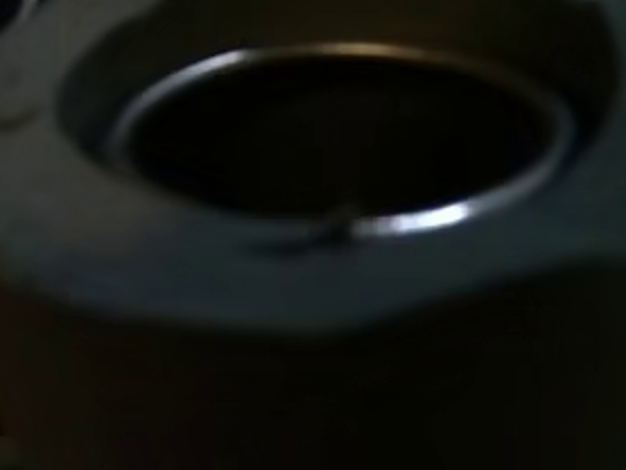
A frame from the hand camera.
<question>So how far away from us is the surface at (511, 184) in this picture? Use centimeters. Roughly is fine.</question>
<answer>It's about 7 centimeters away.</answer>
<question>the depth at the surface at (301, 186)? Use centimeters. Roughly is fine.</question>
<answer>9 centimeters.</answer>
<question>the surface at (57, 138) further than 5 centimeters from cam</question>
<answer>Yes.</answer>
